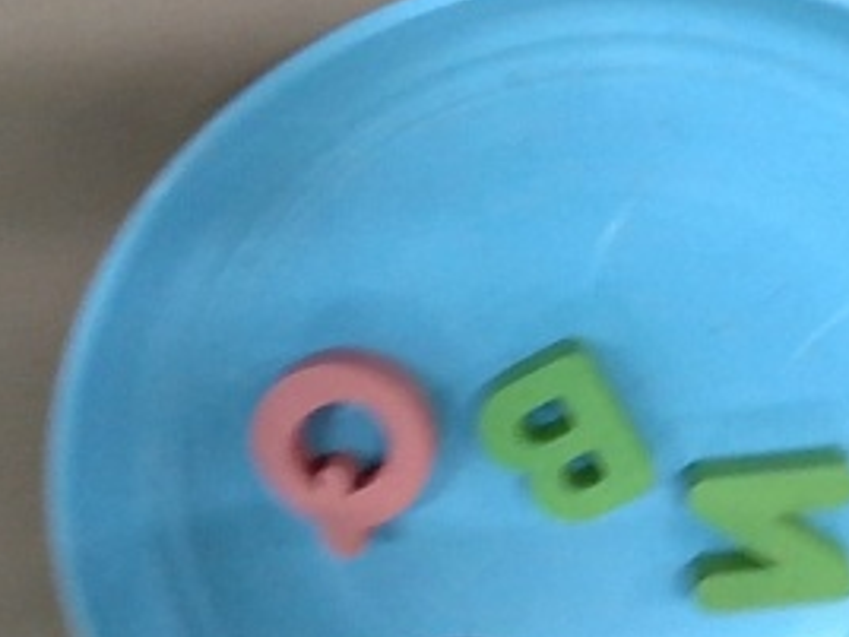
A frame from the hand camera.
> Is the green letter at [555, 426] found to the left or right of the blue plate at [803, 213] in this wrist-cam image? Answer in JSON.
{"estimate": "left"}
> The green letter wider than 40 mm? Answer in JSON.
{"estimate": false}
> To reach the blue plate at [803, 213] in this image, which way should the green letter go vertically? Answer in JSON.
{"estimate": "up"}
